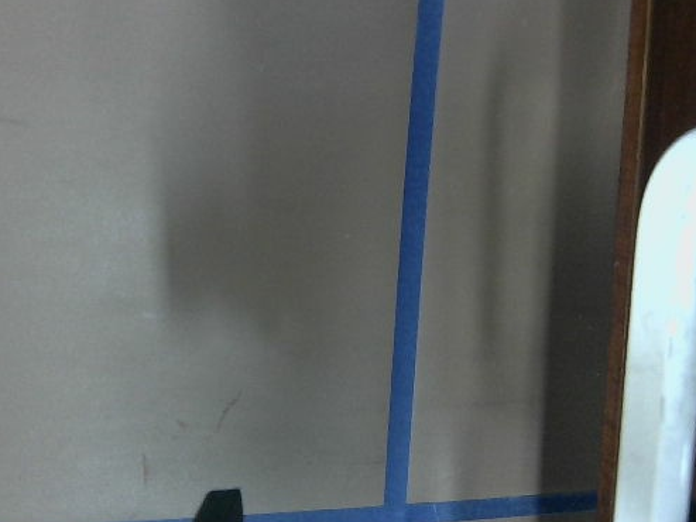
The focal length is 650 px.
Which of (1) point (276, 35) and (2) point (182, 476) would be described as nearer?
(1) point (276, 35)

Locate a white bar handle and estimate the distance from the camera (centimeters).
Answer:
[674, 347], 12.7 centimeters

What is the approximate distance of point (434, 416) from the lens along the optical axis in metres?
0.28

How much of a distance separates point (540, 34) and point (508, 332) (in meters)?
0.12

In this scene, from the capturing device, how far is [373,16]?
0.25 meters

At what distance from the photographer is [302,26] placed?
242 millimetres

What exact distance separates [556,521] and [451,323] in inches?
4.39

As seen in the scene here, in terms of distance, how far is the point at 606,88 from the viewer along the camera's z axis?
267 mm

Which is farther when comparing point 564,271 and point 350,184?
point 564,271

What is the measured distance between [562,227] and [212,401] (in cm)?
16.0

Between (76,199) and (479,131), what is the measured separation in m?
0.15

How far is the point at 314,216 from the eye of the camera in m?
0.25

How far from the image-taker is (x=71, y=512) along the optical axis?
256 mm

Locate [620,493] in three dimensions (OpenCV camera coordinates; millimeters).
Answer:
(57, 49, 134)

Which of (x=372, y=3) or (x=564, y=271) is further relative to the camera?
(x=564, y=271)

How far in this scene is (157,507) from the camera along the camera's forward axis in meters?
0.26

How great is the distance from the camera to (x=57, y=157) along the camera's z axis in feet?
0.77

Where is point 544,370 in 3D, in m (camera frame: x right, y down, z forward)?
(0.086, 0.048, 0.283)
